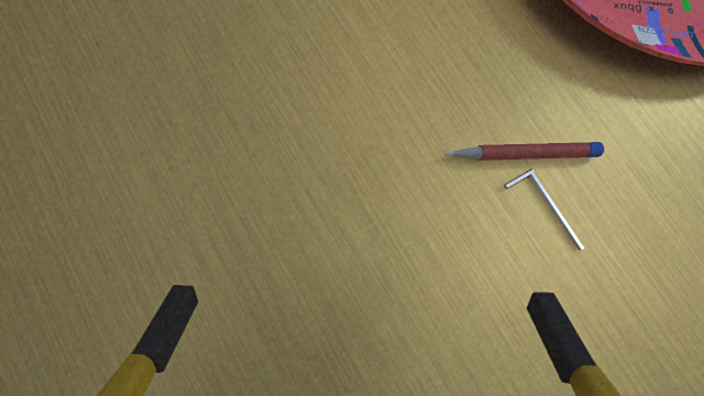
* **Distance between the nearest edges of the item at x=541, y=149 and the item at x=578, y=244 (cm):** 0.6
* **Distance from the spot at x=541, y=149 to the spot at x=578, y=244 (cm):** 5.5
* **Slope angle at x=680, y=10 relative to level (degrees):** 0
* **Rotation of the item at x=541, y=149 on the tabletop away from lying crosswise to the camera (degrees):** 3
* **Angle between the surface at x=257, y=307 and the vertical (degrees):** 90
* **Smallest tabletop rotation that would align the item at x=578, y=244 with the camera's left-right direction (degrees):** 60
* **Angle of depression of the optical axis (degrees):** 78
